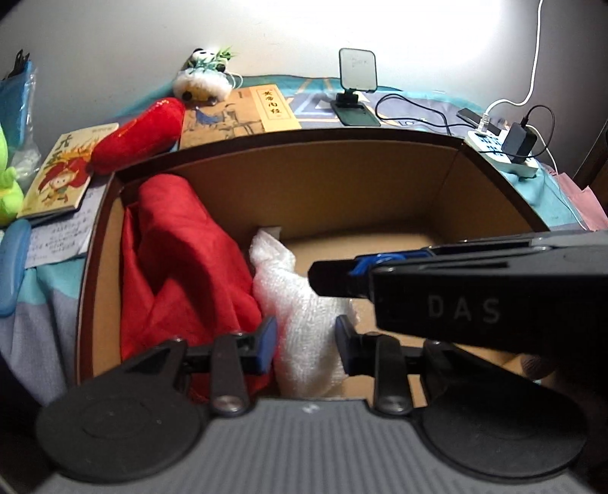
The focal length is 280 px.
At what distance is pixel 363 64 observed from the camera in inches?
16.37

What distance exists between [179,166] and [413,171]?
0.217m

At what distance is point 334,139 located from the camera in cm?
22.4

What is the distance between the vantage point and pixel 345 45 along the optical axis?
0.461m

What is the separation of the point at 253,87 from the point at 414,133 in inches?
15.58

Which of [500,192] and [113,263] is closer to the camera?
[113,263]

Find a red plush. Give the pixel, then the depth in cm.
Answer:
[141, 137], 31.8 cm

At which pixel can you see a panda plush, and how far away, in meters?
(203, 80), 0.386 meters

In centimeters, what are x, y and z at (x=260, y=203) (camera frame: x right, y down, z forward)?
(-4.6, -4.2, 23.9)

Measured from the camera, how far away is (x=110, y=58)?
333mm

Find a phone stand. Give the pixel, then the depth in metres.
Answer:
(355,87), 0.429 metres

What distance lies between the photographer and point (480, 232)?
254mm

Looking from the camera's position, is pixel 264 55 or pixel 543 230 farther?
pixel 264 55

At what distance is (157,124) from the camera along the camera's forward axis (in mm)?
330

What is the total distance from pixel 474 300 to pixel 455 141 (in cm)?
25.1

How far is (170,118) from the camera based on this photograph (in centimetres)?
34.5

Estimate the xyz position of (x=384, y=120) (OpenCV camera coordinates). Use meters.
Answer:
(0.132, -0.247, 0.480)

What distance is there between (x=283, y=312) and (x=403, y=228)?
197 mm

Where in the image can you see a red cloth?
(182,258)

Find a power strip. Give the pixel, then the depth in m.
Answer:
(523, 168), 0.416 m

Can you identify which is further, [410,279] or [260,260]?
[260,260]

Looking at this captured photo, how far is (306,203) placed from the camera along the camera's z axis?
0.257 metres

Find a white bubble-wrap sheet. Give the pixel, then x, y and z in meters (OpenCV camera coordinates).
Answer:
(296, 300), at (-0.010, 0.029, 0.166)
